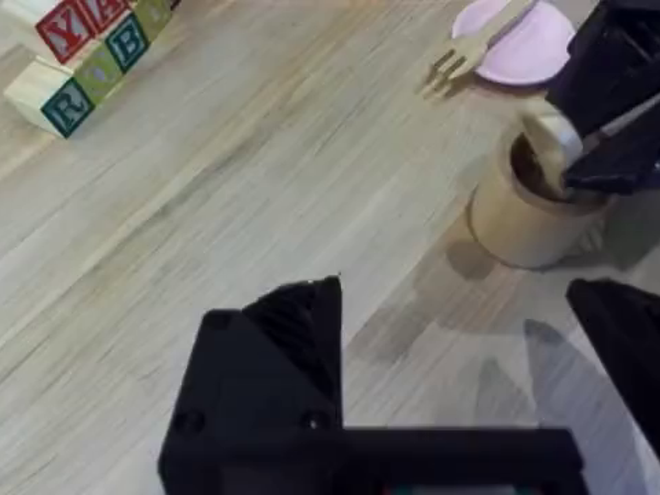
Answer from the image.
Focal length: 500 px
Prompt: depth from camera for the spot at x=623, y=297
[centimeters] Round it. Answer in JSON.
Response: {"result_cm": 18}

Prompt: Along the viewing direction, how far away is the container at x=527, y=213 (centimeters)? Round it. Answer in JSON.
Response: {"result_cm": 23}

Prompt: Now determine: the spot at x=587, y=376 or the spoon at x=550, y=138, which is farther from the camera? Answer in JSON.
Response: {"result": "spot at x=587, y=376"}

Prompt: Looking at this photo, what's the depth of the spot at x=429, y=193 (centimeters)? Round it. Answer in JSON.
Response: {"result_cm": 29}

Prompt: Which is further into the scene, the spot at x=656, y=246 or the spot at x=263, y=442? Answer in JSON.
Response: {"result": "spot at x=656, y=246"}

